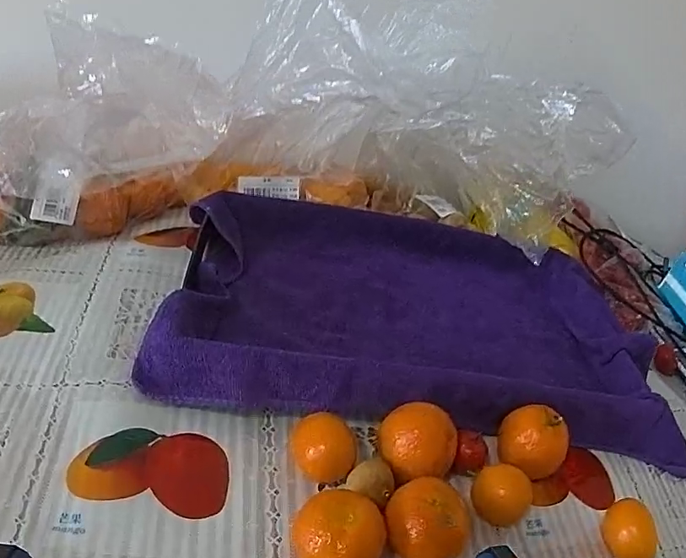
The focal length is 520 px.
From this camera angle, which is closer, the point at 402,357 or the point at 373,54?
the point at 373,54

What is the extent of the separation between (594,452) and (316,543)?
219 millimetres

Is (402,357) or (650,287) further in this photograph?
(650,287)

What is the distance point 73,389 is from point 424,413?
19.6cm

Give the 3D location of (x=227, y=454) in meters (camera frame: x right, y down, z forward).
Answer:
(-0.059, 0.089, 0.250)

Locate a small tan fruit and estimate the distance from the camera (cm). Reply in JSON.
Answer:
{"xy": [370, 481], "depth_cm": 23.3}

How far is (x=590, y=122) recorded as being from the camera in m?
0.376

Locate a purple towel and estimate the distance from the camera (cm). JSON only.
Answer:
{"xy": [391, 314], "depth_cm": 38.1}

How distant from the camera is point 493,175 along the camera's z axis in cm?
41.5

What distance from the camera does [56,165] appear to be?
0.343 m

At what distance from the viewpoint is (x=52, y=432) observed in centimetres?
23.6

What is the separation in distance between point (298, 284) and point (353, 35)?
0.188 m

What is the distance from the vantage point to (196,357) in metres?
0.261

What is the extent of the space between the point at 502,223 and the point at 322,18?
0.755 feet

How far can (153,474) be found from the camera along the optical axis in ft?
0.750

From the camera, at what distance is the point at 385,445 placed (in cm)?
25.0

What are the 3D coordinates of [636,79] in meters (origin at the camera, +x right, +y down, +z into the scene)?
(0.377, -0.273, 0.553)

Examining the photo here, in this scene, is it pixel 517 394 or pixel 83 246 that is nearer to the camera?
pixel 517 394

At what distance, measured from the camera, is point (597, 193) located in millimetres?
636
